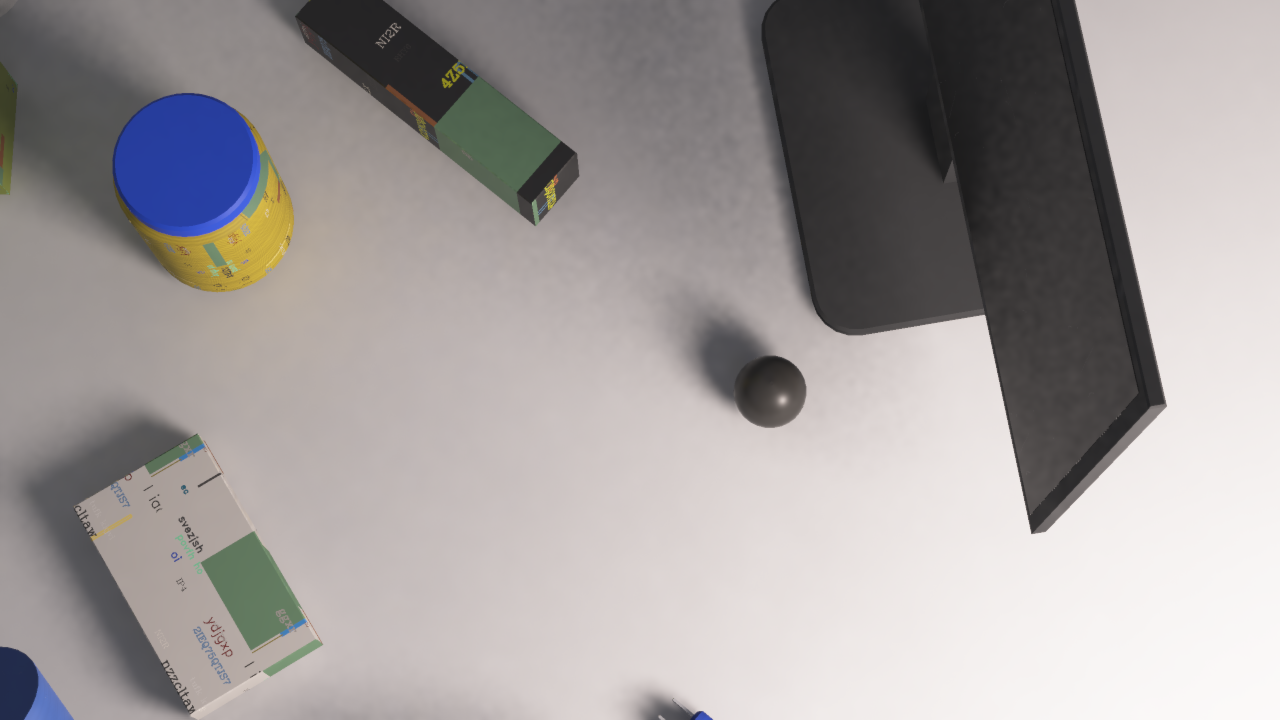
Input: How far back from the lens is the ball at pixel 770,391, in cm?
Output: 140 cm
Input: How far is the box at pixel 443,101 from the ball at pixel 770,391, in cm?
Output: 26 cm
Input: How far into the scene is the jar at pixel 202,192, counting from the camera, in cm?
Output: 134 cm
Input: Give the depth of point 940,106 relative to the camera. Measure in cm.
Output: 143 cm
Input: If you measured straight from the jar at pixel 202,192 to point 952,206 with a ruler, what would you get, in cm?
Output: 45 cm
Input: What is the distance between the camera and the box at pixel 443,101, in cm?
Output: 144 cm
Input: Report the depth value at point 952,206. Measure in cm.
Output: 146 cm
